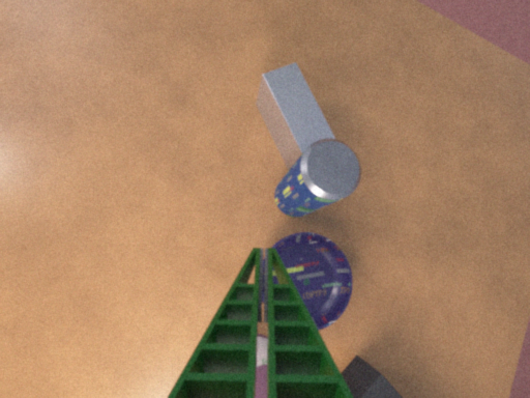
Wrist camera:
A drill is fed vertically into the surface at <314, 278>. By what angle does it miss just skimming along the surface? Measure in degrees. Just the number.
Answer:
90
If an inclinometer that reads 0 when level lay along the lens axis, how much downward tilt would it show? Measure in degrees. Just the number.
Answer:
77
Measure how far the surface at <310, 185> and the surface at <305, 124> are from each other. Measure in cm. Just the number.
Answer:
10.5
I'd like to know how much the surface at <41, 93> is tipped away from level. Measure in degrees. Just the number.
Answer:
0
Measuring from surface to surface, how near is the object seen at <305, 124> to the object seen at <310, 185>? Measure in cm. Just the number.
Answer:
0.8
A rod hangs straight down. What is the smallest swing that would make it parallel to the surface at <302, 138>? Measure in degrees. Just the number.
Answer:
89
